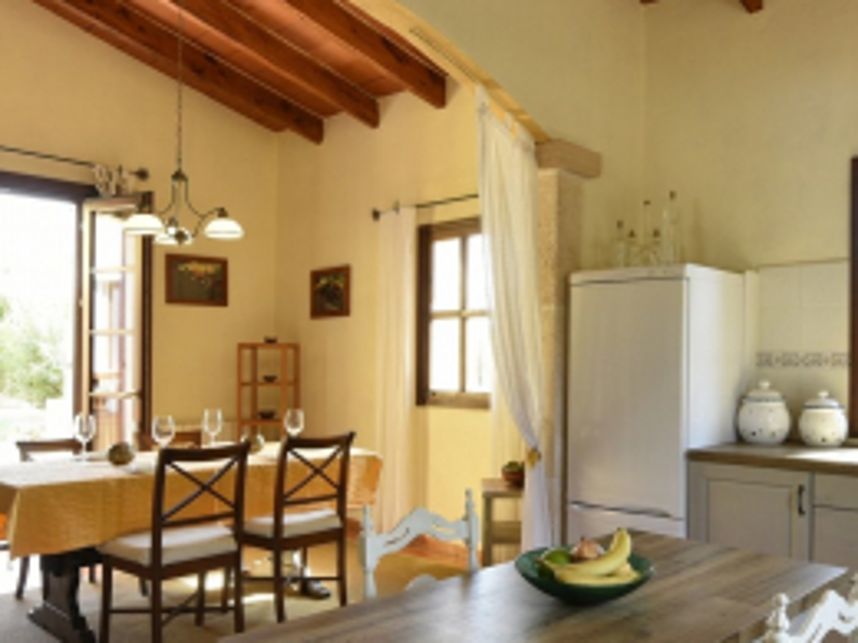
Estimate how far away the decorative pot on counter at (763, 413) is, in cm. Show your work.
Edges: (763, 380), (763, 445)
Real size ≈ 28.6 cm
Apparent size = 445 − 380 = 65 px
Focal length ≈ 800 px
Depth = focal length × real size ÷ apparent size = 800 × 28.6 ÷ 65 = 352.0 cm
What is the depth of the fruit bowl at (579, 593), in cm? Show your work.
Edges: (515, 567), (652, 574)
Real size ≈ 28.0 cm
Apparent size = √((652 − 515)² + (574 − 567)²) = 137 px
Depth = focal length × real size ÷ apparent size = 800 × 28.0 ÷ 137 = 163.5 cm
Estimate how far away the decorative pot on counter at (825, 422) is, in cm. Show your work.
Edges: (822, 390), (822, 447)
Real size ≈ 24.5 cm
Apparent size = 447 − 390 = 57 px
Depth = focal length × real size ÷ apparent size = 800 × 24.5 ÷ 57 = 343.9 cm
